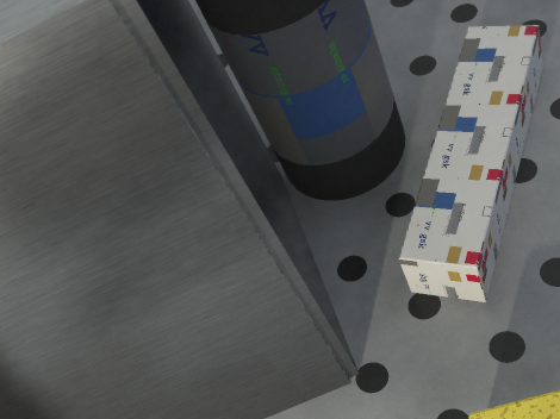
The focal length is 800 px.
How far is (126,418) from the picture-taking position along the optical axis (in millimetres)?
429

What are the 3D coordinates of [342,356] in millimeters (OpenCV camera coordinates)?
(35, 83, 449)

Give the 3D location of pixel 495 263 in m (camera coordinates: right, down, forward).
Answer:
(0.128, 0.033, 0.482)

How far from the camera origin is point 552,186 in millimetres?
502

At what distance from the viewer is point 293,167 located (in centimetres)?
53.4

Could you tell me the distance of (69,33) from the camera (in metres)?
0.248

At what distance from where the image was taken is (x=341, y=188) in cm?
53.8

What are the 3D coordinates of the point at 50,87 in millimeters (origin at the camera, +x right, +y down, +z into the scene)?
(-75, -40, 260)

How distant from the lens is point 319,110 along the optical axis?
0.478 metres

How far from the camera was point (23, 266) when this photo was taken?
318mm

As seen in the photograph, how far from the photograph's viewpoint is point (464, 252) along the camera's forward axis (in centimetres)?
44.8

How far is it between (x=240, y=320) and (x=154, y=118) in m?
0.140

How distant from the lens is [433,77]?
0.585 metres
